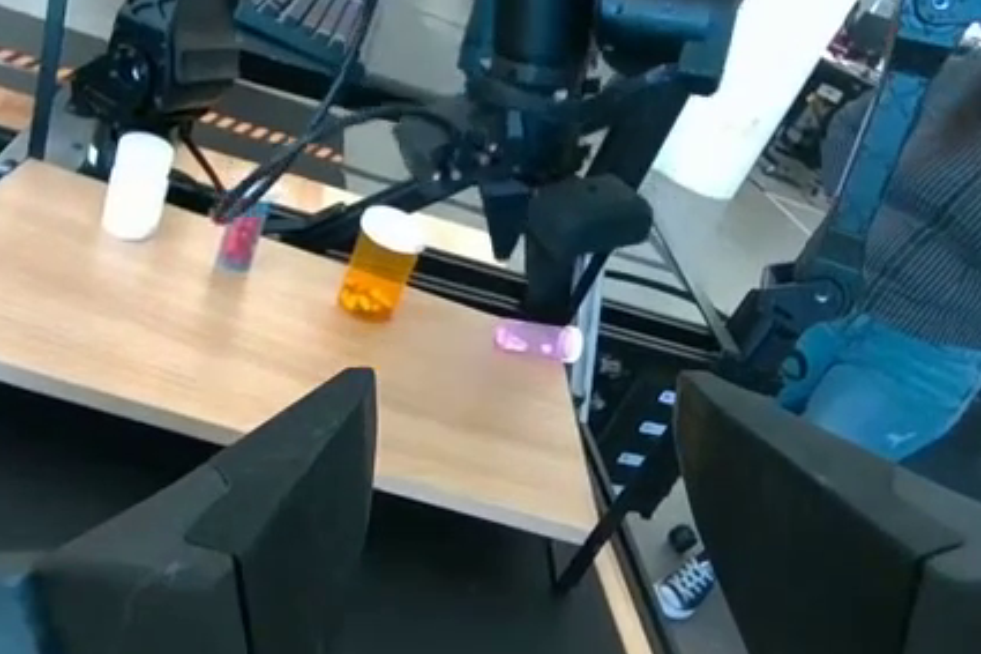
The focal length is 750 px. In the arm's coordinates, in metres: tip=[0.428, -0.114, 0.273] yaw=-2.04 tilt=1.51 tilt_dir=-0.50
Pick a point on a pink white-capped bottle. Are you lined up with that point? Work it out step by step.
Pink white-capped bottle: pixel (525, 336)
Where the gripper would land if lowered vertically: below the picture
Offset right in the picture ≈ 0.109 m
Offset up in the picture ≈ 0.379 m
Picture right, in the arm's axes = (cos(yaw), sin(yaw)) = (cos(-2.04), sin(-2.04)) = (-0.452, -0.892)
Picture up, in the arm's axes = (-sin(yaw), cos(yaw)) = (0.892, -0.452)
Move = offset right * picture right + offset up * picture up = 0.109 * (-0.452, -0.892) + 0.379 * (0.892, -0.452) = (0.289, -0.269) m
New position = tip + move = (0.428, -0.114) + (0.289, -0.269) = (0.717, -0.383) m
Length of the move = sqrt(0.289^2 + (-0.269)^2) = 0.395 m
Lined up (within 0.02 m)? 0.395 >= 0.02, so no
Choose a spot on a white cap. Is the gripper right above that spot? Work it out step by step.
White cap: pixel (144, 151)
Where the gripper would land if lowered vertically: below the picture
Offset right in the picture ≈ -0.165 m
Offset up in the picture ≈ 0.350 m
Picture right, in the arm's axes = (cos(yaw), sin(yaw)) = (cos(-2.04), sin(-2.04)) = (-0.452, -0.892)
Picture up, in the arm's axes = (-sin(yaw), cos(yaw)) = (0.892, -0.452)
Move = offset right * picture right + offset up * picture up = -0.165 * (-0.452, -0.892) + 0.350 * (0.892, -0.452) = (0.387, -0.011) m
New position = tip + move = (0.428, -0.114) + (0.387, -0.011) = (0.815, -0.125) m
Length of the move = sqrt(0.387^2 + (-0.011)^2) = 0.387 m
Lined up (within 0.02 m)? 0.387 >= 0.02, so no
